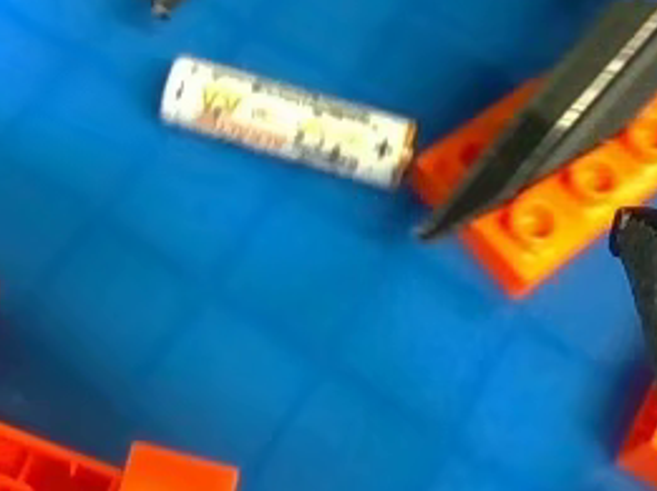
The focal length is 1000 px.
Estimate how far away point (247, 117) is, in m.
0.190
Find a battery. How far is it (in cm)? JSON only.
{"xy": [361, 144], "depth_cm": 18.5}
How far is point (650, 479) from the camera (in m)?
0.166
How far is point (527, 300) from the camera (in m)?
0.182
